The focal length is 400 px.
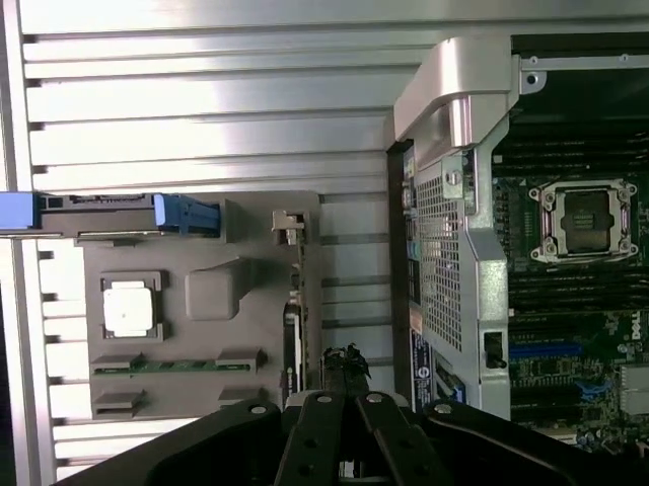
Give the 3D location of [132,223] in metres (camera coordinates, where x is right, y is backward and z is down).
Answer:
(-0.105, -0.219, -0.013)

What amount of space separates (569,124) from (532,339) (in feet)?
0.656

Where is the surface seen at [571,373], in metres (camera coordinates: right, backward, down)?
(0.233, -0.371, 0.118)

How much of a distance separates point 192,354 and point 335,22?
33.9cm

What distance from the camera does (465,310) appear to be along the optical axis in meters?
0.230

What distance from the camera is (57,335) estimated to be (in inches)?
14.85

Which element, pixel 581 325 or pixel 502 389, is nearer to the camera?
pixel 502 389

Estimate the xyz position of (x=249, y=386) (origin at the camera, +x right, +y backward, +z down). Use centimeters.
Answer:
(-6.9, -37.4, 13.0)

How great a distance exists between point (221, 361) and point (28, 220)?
0.192 m

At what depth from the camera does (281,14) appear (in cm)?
37.0

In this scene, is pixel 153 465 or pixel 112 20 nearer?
pixel 153 465

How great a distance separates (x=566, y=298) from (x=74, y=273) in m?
0.460

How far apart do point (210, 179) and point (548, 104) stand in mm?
288

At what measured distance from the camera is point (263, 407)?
10.4cm

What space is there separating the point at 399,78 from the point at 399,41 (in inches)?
1.38

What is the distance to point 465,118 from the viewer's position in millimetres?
216

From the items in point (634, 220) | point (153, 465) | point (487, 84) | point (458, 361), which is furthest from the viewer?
point (634, 220)

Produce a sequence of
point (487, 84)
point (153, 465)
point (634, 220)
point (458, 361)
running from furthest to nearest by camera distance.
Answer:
point (634, 220) → point (458, 361) → point (487, 84) → point (153, 465)

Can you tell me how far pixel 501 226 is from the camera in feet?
1.189

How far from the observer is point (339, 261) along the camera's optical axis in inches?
14.97

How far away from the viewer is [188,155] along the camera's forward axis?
1.225 ft

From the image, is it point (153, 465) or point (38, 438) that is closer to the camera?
point (153, 465)

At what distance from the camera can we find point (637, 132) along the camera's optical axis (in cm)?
35.9
